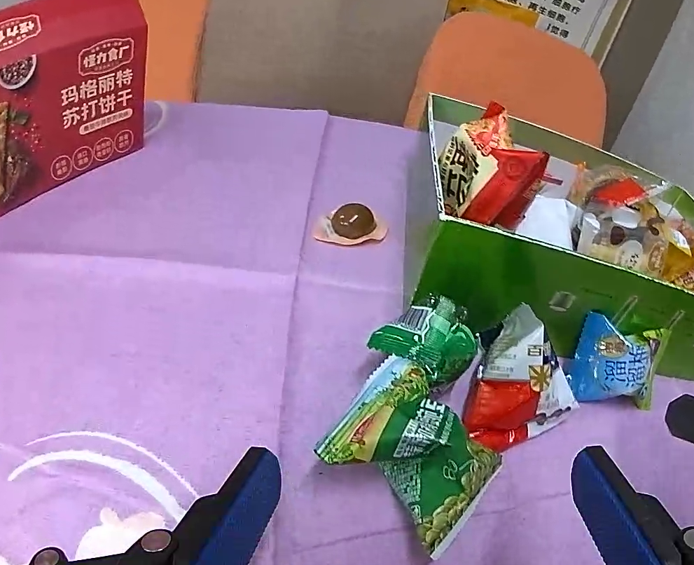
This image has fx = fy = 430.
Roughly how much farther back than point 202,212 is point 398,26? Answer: From the viewpoint, point 398,26 is farther than point 202,212 by approximately 0.404 m.
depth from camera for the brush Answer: There isn't a brush in this view.
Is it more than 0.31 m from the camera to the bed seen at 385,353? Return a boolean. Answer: There isn't a bed in this view.
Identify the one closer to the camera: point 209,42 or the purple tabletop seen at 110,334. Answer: Depth-wise, of point 209,42 and the purple tabletop seen at 110,334, the nearer is the purple tabletop seen at 110,334.
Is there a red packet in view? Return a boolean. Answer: True
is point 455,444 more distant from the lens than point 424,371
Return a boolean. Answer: False
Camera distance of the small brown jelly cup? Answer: In this image, the depth of the small brown jelly cup is roughly 0.268 m.
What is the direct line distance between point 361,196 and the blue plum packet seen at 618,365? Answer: A straight line from point 361,196 to the blue plum packet seen at 618,365 would be 0.208 m long.
